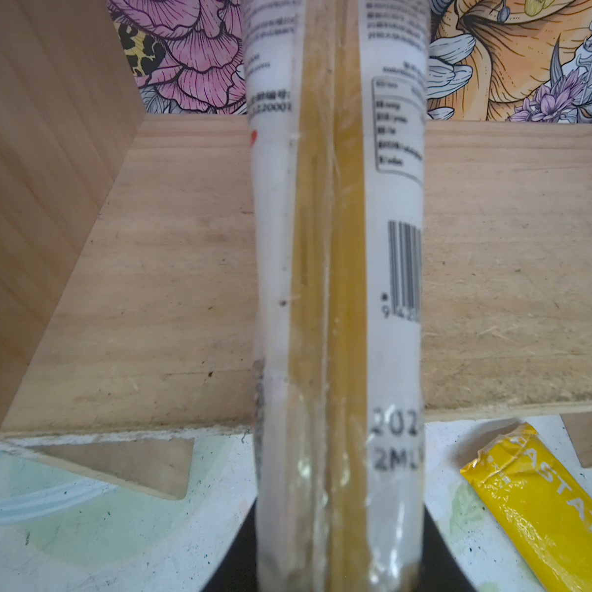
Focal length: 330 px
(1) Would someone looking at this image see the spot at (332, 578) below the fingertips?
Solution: yes
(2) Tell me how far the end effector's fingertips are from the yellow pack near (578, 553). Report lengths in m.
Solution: 0.290 metres
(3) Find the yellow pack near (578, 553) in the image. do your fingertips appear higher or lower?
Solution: higher
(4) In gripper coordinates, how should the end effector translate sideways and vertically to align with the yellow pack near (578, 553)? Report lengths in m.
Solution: 0.190 metres right / 0.204 metres down
